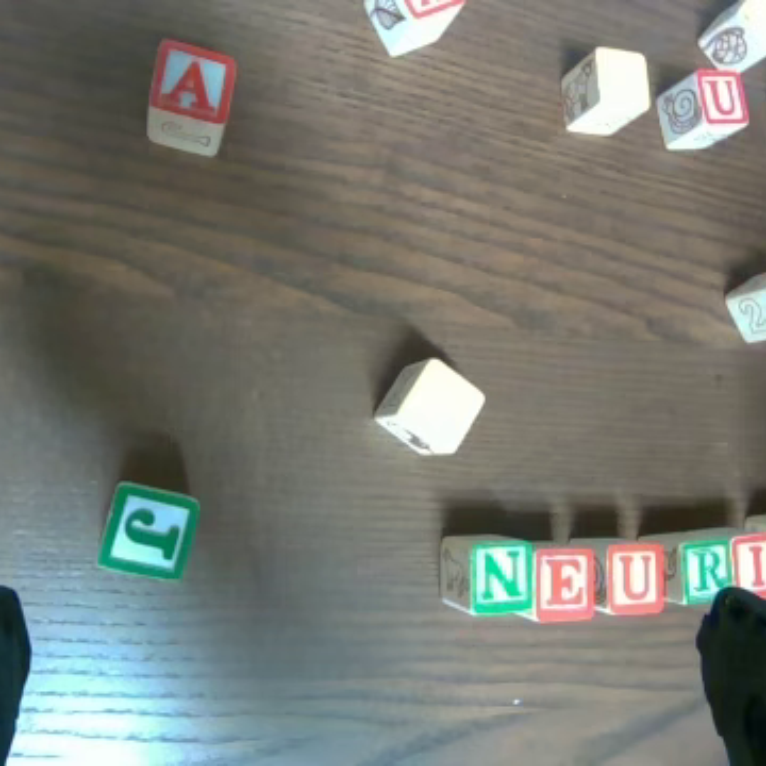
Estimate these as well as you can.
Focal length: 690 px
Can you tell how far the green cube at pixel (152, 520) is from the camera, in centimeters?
~24.8cm
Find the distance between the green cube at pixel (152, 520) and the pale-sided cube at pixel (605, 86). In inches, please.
~11.3in
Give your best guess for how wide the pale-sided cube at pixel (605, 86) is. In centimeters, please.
~4.2cm
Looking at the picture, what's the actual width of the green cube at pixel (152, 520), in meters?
~0.029m
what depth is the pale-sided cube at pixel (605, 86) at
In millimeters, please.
~334mm
